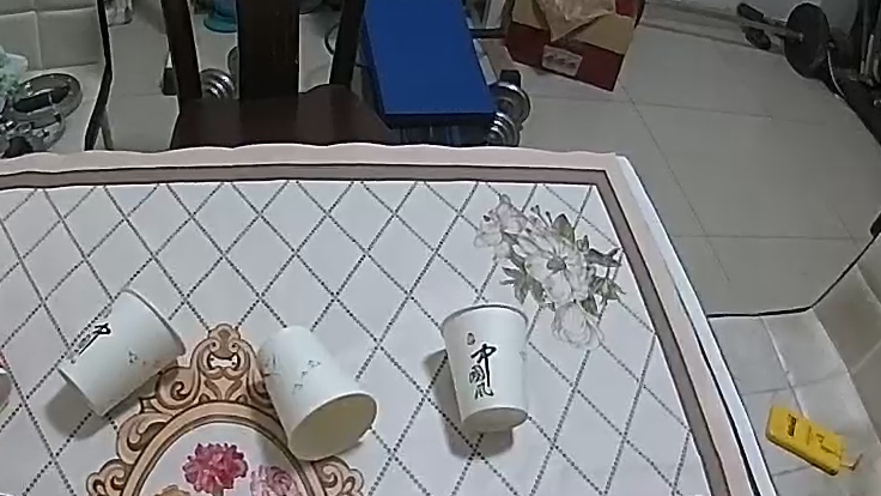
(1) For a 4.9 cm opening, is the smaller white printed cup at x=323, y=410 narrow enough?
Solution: no
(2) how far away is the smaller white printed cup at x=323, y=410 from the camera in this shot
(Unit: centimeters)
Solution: Its depth is about 53.9 cm.
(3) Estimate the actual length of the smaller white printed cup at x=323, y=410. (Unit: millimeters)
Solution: around 105 mm
